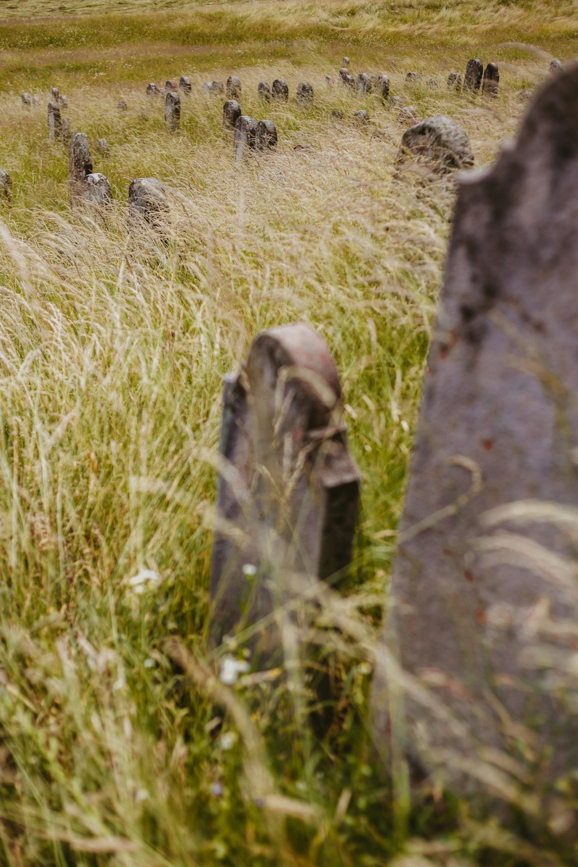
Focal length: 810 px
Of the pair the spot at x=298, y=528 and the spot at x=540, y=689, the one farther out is the spot at x=298, y=528.
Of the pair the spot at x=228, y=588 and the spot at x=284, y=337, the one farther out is the spot at x=228, y=588.
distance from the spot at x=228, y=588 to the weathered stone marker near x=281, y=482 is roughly 0.35 metres
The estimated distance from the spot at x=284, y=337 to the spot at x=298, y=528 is 0.36 metres.
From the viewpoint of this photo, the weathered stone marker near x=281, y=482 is 1.58 metres away.
